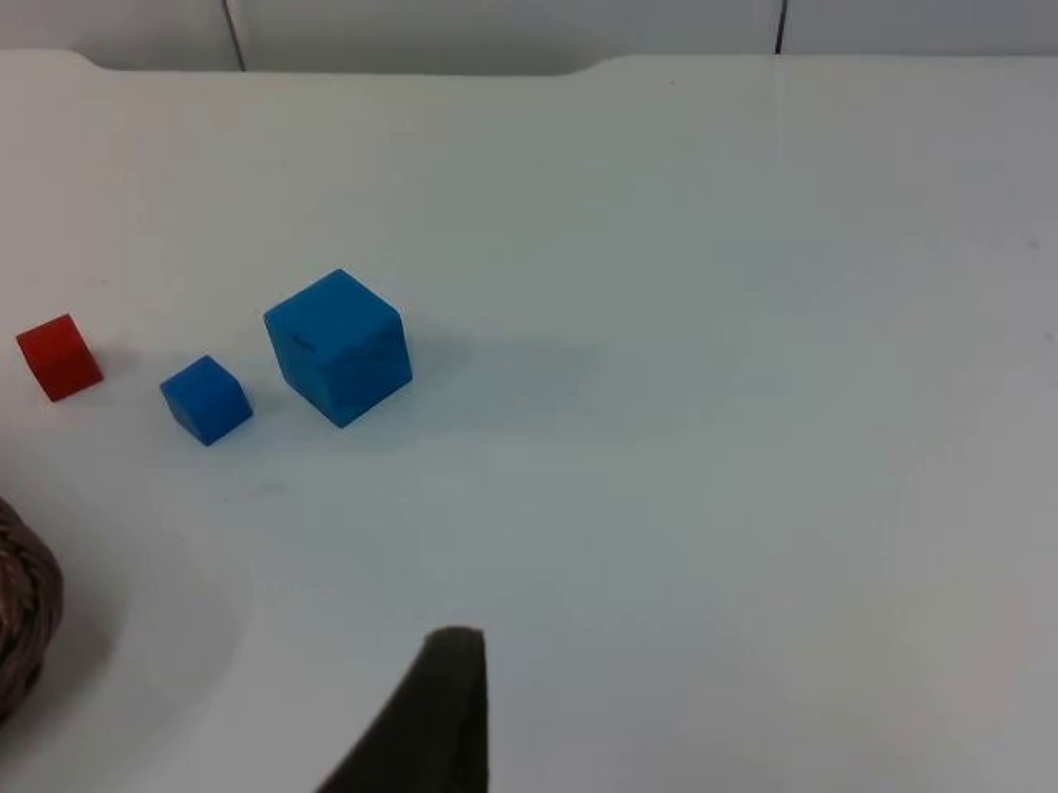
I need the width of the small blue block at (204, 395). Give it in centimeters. Roughly 3.4 cm
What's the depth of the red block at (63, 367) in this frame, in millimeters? Roughly 525 mm
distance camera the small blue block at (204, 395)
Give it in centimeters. Roughly 49.5 cm
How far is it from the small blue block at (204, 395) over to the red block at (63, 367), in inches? Roughly 3.5 in
